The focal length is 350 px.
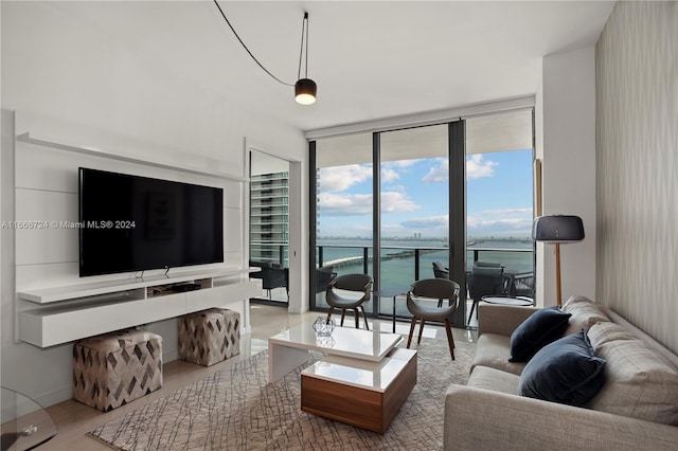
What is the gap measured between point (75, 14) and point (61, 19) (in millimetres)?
101

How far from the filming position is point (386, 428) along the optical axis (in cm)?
216

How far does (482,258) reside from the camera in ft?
14.8

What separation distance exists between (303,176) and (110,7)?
323 centimetres

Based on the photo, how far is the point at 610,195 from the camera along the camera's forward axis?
8.64 ft

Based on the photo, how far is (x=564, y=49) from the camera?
3.02 m

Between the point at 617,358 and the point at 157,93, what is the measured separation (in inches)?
151

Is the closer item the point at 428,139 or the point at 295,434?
the point at 295,434

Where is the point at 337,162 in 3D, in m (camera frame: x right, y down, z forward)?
(-0.02, -0.97, 5.42)

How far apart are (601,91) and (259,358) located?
377cm

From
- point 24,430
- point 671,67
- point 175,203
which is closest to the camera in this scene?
point 24,430

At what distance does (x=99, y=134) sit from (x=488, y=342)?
341 centimetres

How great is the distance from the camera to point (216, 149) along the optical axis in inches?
155

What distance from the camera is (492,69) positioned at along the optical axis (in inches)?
134

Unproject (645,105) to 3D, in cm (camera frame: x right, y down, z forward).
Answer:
(174, -68, 200)

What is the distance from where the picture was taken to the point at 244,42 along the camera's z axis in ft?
9.50

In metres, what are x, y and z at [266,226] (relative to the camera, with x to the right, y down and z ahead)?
(-1.21, 0.01, 5.91)

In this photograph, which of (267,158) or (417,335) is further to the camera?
(267,158)

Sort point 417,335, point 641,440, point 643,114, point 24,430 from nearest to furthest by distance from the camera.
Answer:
point 641,440 → point 24,430 → point 643,114 → point 417,335

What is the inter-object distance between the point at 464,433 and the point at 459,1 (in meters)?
2.58

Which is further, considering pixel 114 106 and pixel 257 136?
pixel 257 136

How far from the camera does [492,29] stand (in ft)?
8.95

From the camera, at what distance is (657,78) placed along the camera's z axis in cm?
187
